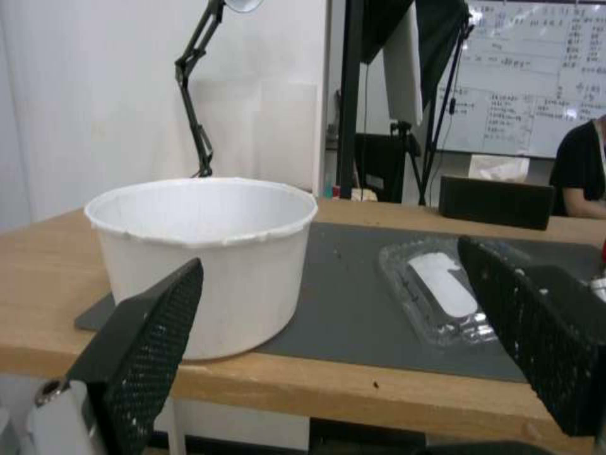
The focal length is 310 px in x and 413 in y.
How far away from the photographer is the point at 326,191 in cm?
106.6

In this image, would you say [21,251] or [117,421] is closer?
[117,421]

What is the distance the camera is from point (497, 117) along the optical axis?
2391 mm

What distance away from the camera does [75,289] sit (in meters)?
0.369

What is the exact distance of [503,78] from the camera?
233.1cm

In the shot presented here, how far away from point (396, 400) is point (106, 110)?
0.995 meters

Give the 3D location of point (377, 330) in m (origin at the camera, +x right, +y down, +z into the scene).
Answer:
(0.078, 0.079, 0.320)

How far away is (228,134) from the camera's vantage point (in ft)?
2.888

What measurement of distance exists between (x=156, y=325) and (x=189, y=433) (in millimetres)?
1230

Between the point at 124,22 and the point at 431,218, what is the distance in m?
0.912

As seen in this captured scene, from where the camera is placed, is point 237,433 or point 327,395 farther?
point 237,433

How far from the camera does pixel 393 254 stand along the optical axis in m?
0.464

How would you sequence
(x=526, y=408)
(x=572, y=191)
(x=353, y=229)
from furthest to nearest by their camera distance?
(x=572, y=191), (x=353, y=229), (x=526, y=408)

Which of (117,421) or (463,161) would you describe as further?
(463,161)

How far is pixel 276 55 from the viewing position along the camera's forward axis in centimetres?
82.6

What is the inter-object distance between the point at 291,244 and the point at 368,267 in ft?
0.728

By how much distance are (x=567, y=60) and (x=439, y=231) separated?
2.534 m

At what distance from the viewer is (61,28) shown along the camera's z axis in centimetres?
85.8

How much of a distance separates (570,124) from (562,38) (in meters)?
0.492

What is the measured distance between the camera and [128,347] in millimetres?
74

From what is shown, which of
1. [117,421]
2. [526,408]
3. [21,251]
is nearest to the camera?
[117,421]

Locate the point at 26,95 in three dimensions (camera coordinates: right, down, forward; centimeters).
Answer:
(-83.1, -30.3, 90.7)

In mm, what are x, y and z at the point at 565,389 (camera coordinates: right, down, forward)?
(61, 28, 70)
